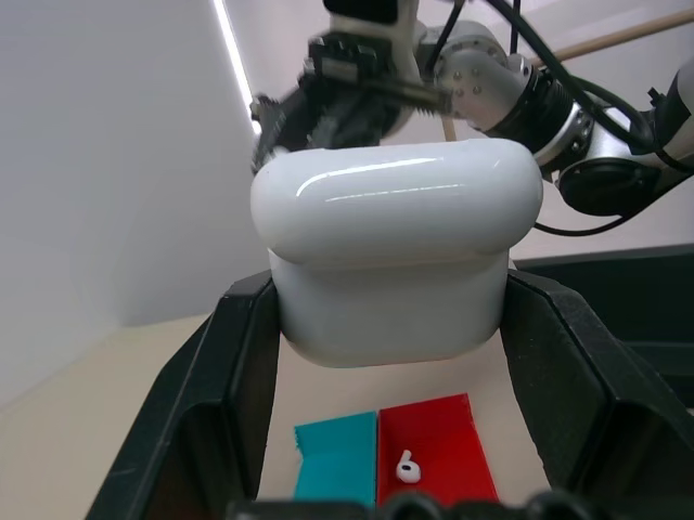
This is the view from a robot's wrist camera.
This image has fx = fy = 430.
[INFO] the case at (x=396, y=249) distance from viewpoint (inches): 3.0
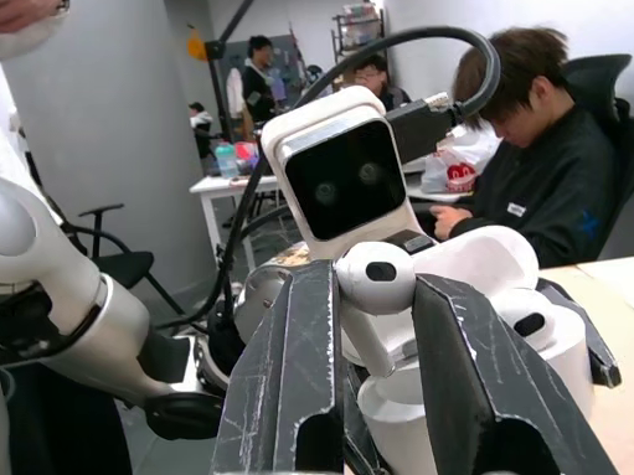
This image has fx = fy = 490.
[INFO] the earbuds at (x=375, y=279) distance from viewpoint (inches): 3.8
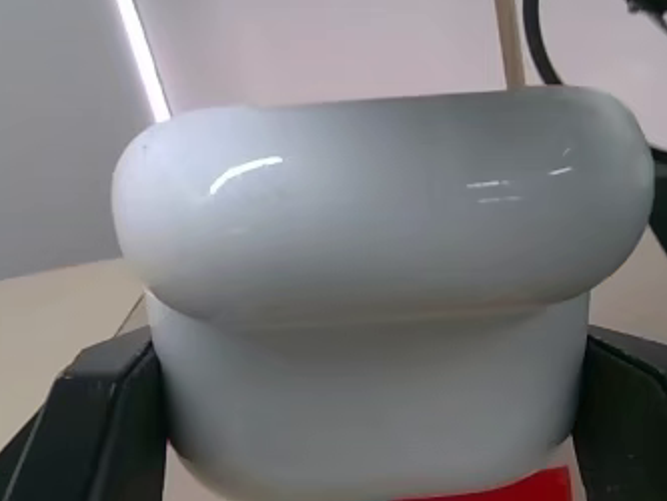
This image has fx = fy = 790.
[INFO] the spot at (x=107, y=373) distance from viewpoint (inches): 3.1
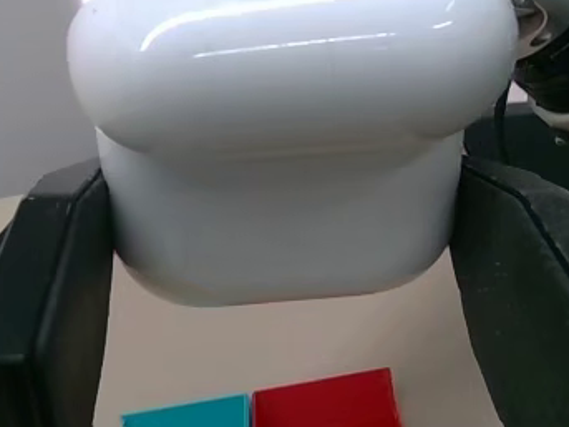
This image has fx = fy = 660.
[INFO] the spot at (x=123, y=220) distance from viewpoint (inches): 3.6
